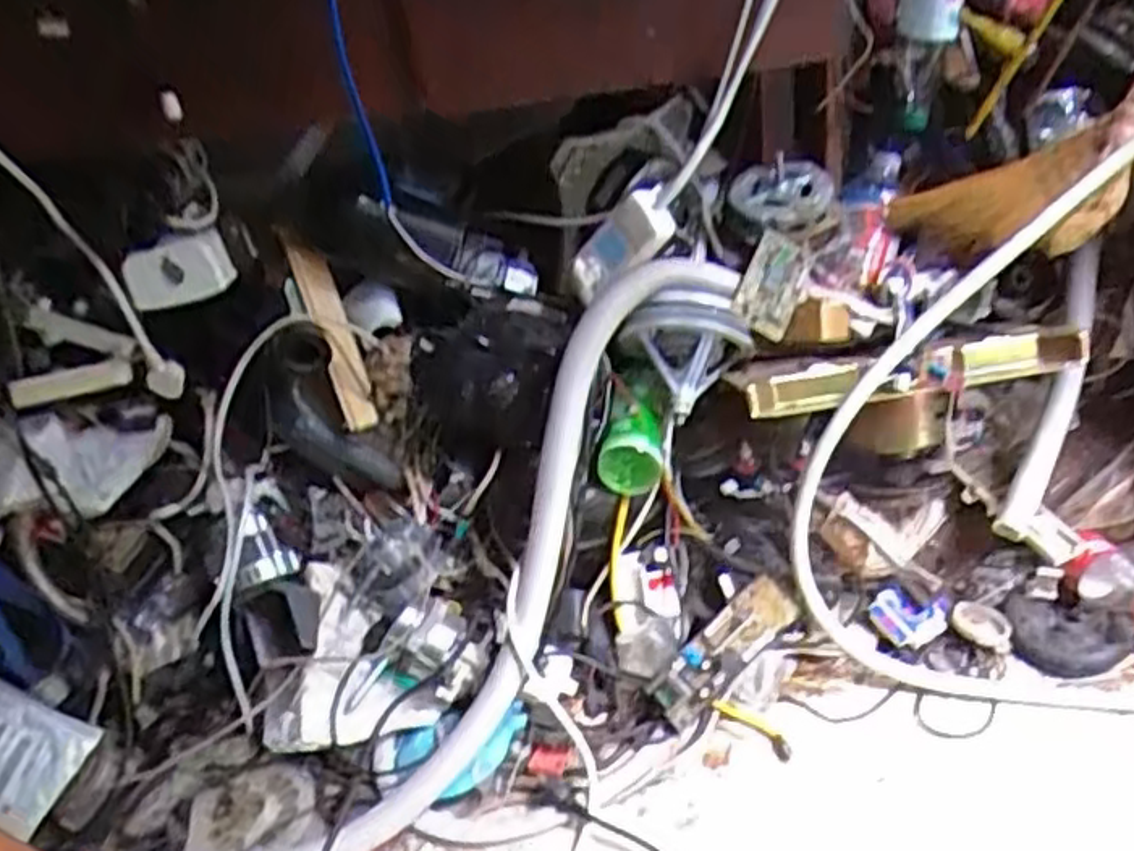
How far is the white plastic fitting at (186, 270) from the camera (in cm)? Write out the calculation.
Edge pixels: (128, 294), (229, 253)
Actual size ≈ 10.3 cm
Size in pixels = √((229 - 128)² + (294 - 253)²) = 109 px
Focal length ≈ 930 px
Depth = focal length · actual size / size in pixels = 930 · 10.3 / 109 = 87.9 cm
